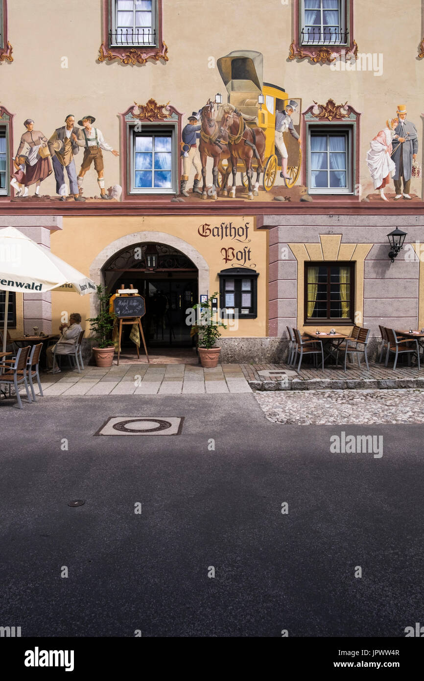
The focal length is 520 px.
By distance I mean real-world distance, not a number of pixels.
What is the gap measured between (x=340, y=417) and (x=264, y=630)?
568 centimetres

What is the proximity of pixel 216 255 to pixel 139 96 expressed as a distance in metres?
4.80

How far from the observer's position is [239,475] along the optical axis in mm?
5586

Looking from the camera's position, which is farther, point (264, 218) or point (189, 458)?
point (264, 218)

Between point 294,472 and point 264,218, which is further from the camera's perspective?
point 264,218

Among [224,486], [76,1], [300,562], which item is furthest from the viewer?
[76,1]

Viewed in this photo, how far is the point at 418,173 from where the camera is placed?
47.2ft

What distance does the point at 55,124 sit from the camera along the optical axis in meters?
14.3

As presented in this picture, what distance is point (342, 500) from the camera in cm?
490

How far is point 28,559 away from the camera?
382 centimetres

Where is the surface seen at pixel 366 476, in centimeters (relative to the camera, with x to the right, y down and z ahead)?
(165, 145, 558)

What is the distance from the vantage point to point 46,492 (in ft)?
16.8

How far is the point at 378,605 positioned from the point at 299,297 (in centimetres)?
1165

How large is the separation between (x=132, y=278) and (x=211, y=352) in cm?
581

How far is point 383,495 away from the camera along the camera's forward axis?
503 cm

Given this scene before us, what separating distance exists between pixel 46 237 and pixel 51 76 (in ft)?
14.3

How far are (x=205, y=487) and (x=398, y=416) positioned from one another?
171 inches

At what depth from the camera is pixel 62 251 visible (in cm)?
1441

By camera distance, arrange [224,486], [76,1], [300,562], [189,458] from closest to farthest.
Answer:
1. [300,562]
2. [224,486]
3. [189,458]
4. [76,1]

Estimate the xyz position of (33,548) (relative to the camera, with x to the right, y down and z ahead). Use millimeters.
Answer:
(-1358, 1582, 3980)

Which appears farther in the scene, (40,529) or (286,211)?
(286,211)

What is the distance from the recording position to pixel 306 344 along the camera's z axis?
13.5 m

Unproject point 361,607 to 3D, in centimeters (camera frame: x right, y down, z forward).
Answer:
(92, 165, 323)
